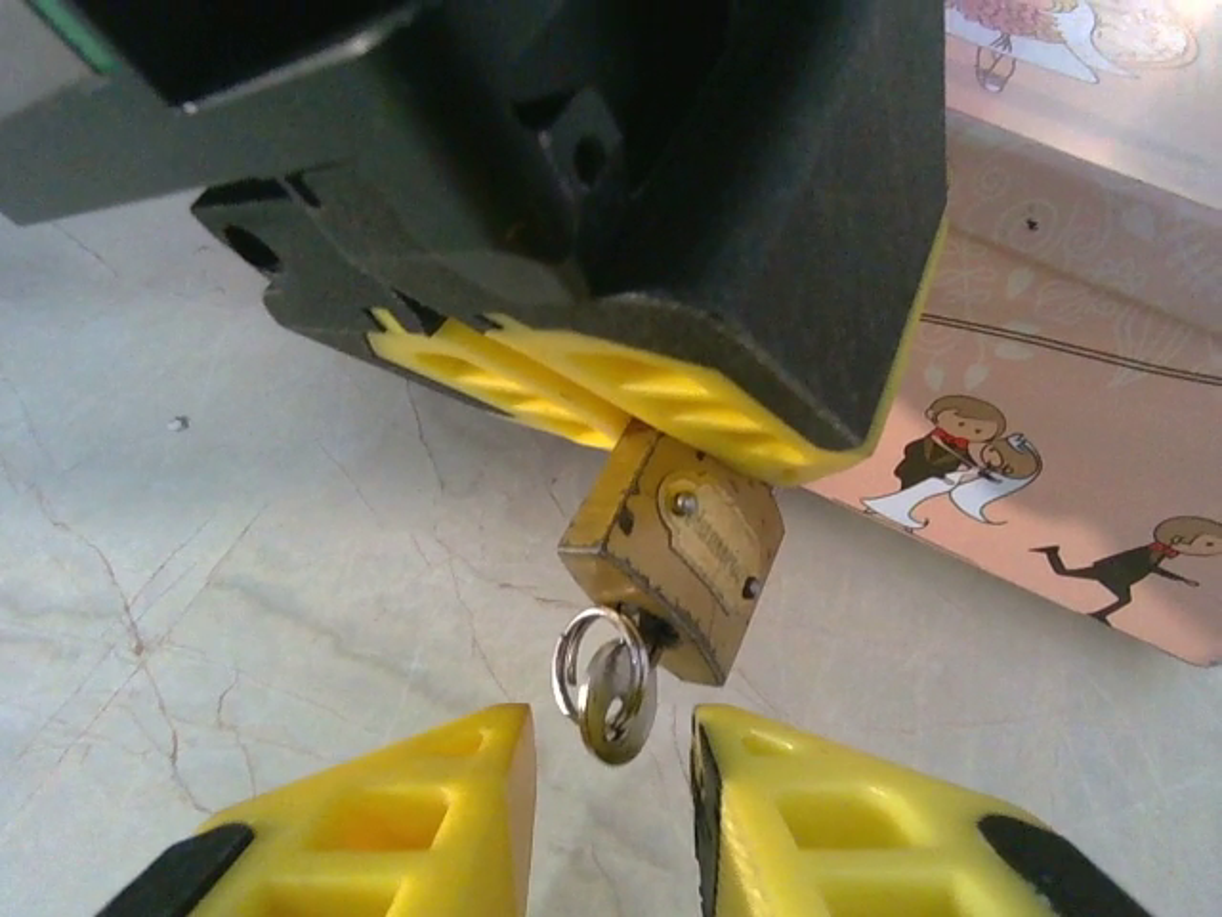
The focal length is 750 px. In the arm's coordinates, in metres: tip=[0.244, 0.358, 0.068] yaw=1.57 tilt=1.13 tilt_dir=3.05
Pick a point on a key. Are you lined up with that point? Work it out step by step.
Key: at (615, 698)
Where the gripper would land if lowered straight down: (614, 744)
Offset right in the picture ≈ -0.001 m
Offset up in the picture ≈ 0.005 m
Picture right, in the arm's axes = (cos(yaw), sin(yaw)) = (cos(1.57), sin(1.57)) = (0.001, 1.000)
Picture up, in the arm's axes = (-sin(yaw), cos(yaw)) = (-1.000, 0.001)
Move = offset right * picture right + offset up * picture up = -0.001 * (0.001, 1.000) + 0.005 * (-1.000, 0.001) = (-0.005, -0.001) m
New position = tip + move = (0.244, 0.358) + (-0.005, -0.001) = (0.239, 0.357) m
Length of the move = sqrt((-0.005)^2 + (-0.001)^2) = 0.005 m
Lined up (within 0.02 m)? 0.005 < 0.02, so yes
